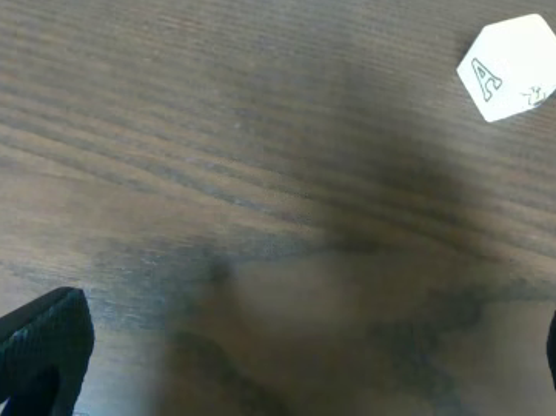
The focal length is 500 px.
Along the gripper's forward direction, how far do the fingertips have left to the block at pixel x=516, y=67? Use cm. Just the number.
11.7
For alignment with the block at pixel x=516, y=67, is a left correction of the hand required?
No.
